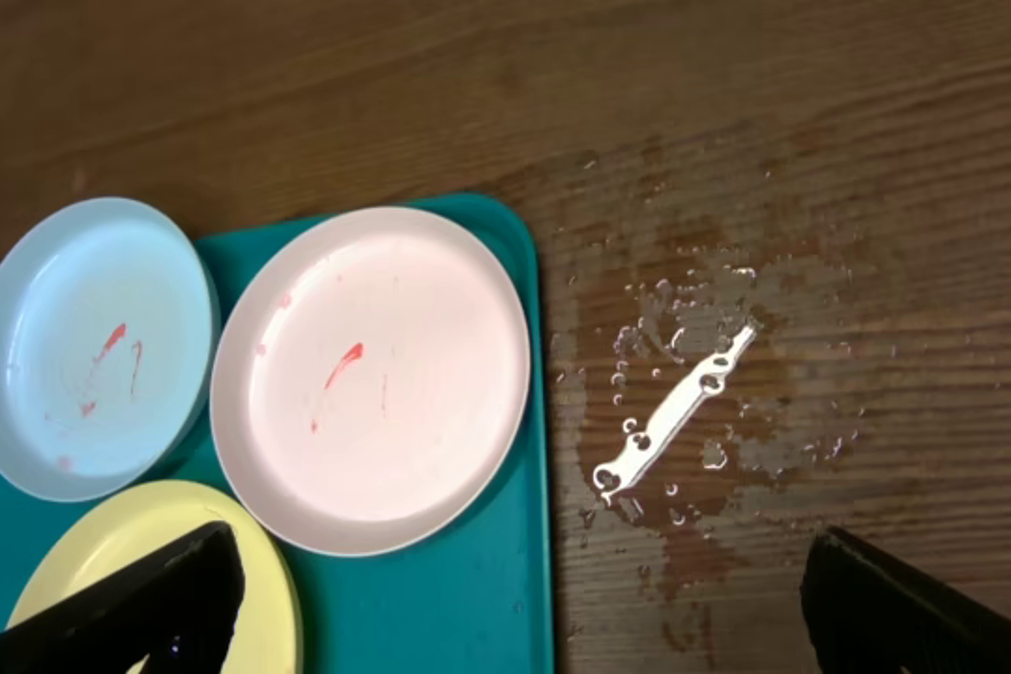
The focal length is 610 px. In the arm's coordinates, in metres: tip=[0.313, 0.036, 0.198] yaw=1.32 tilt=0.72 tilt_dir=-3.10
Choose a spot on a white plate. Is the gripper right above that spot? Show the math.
White plate: at (371, 375)
Where the gripper would land: (628, 514)
Error right in the picture: about -0.137 m
Error up in the picture: about 0.072 m
Picture right, in the arm's axes = (cos(yaw), sin(yaw)) = (cos(1.32), sin(1.32)) = (0.248, 0.969)
Picture up, in the arm's axes = (-sin(yaw), cos(yaw)) = (-0.969, 0.248)
Move = error right * picture right + error up * picture up = -0.137 * (0.248, 0.969) + 0.072 * (-0.969, 0.248) = (-0.104, -0.115) m
Goal = tip + move = (0.313, 0.036) + (-0.104, -0.115) = (0.209, -0.079) m
Distance to move = sqrt((-0.104)^2 + (-0.115)^2) = 0.155 m
Lined up (within 0.02 m)? 0.155 >= 0.02, so no
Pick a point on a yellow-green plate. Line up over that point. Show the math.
Yellow-green plate: at (113, 551)
Where the gripper would land: (628, 514)
Error right in the picture: about -0.296 m
Error up in the picture: about -0.026 m
Picture right, in the arm's axes = (cos(yaw), sin(yaw)) = (cos(1.32), sin(1.32)) = (0.248, 0.969)
Picture up, in the arm's axes = (-sin(yaw), cos(yaw)) = (-0.969, 0.248)
Move = error right * picture right + error up * picture up = -0.296 * (0.248, 0.969) + (-0.026) * (-0.969, 0.248) = (-0.048, -0.293) m
Goal = tip + move = (0.313, 0.036) + (-0.048, -0.293) = (0.265, -0.257) m
Distance to move = sqrt((-0.048)^2 + (-0.293)^2) = 0.297 m
Lined up to begin with (within 0.02 m)? 0.297 >= 0.02, so no
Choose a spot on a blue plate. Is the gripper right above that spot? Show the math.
Blue plate: at (92, 347)
Where the gripper would land: (628, 514)
Error right in the picture: about -0.335 m
Error up in the picture: about 0.097 m
Picture right, in the arm's axes = (cos(yaw), sin(yaw)) = (cos(1.32), sin(1.32)) = (0.248, 0.969)
Picture up, in the arm's axes = (-sin(yaw), cos(yaw)) = (-0.969, 0.248)
Move = error right * picture right + error up * picture up = -0.335 * (0.248, 0.969) + 0.097 * (-0.969, 0.248) = (-0.177, -0.301) m
Goal = tip + move = (0.313, 0.036) + (-0.177, -0.301) = (0.136, -0.265) m
Distance to move = sqrt((-0.177)^2 + (-0.301)^2) = 0.349 m
Lined up (within 0.02 m)? 0.349 >= 0.02, so no
